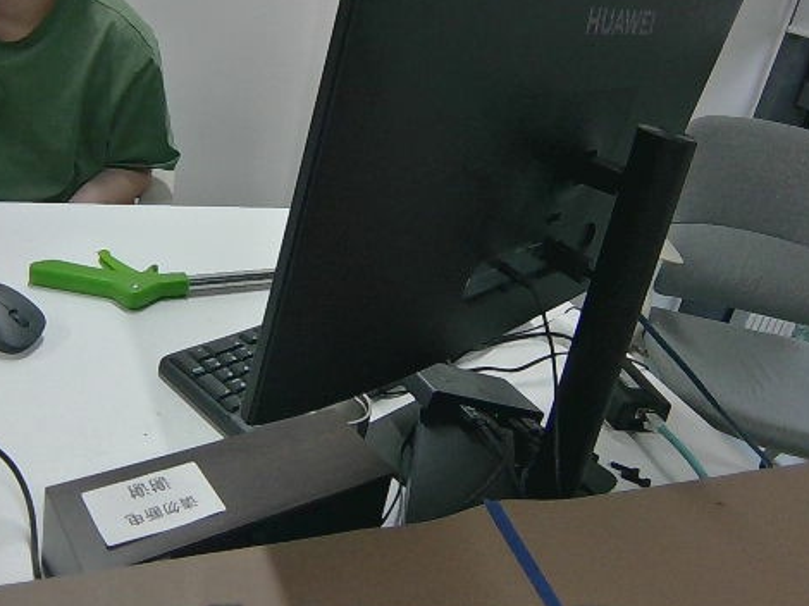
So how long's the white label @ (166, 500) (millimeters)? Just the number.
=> 77
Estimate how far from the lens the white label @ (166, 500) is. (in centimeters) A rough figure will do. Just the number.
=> 51
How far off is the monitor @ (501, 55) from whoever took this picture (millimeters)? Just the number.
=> 478
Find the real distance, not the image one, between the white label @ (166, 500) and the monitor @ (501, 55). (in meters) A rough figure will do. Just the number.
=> 0.35
